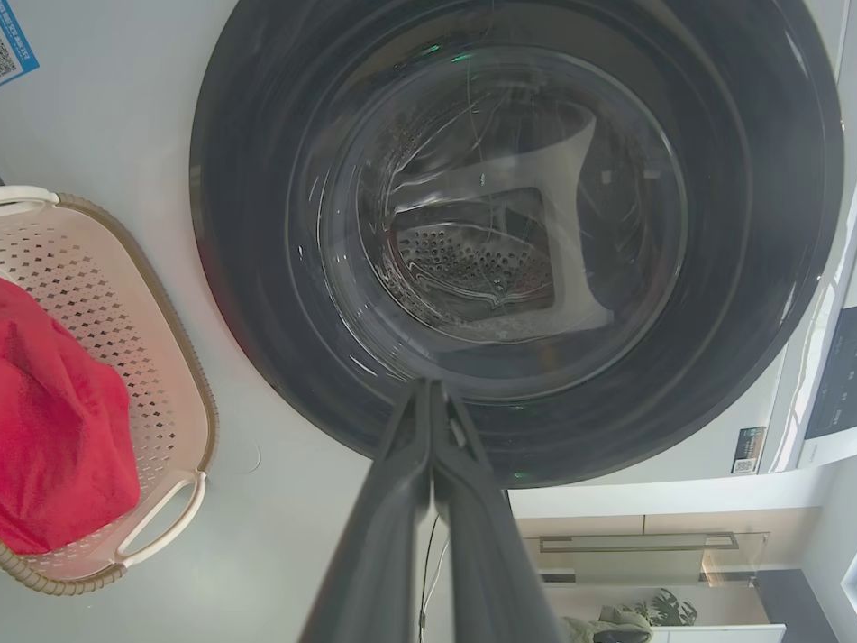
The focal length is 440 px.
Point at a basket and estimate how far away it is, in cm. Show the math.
Position in the image: (19, 227)
Edges: (30, 187), (30, 587)
Span in pixels = 587 − 187 = 400 px
Actual span ≈ 27.7 cm
Depth = focal length × actual span / span in pixels = 440 × 27.7 / 400 = 30.5 cm
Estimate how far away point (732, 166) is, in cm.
27.4
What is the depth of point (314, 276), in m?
0.371
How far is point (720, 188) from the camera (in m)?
0.285
